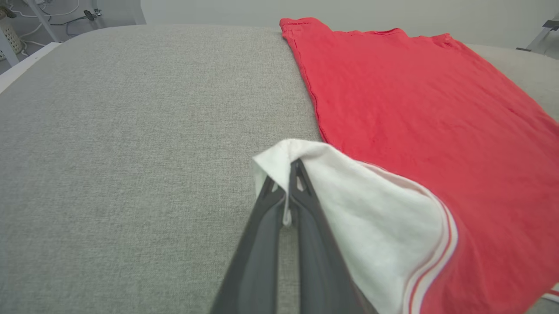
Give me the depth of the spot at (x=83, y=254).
Roughly 5.3 inches from the viewpoint.
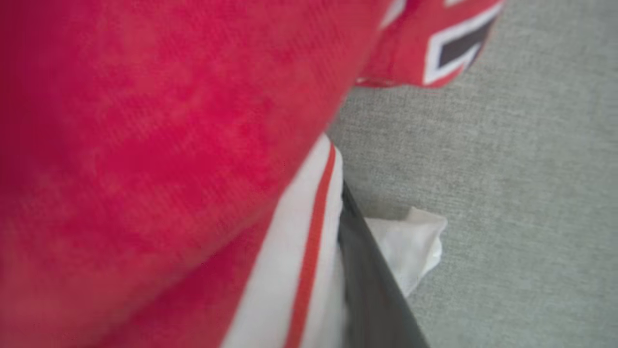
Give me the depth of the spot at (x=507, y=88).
Roughly 3.4 inches from the viewpoint.
